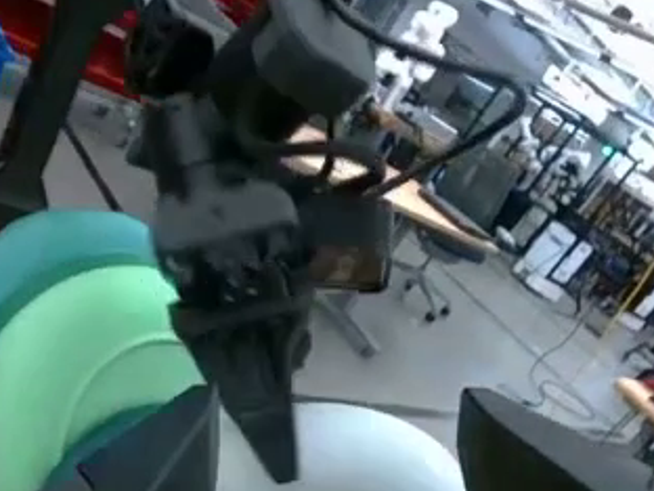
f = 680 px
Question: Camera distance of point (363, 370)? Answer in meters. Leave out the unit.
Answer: 3.189

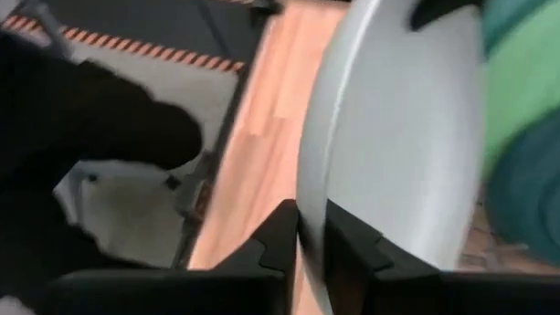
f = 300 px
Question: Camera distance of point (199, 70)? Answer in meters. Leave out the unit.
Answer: 1.262

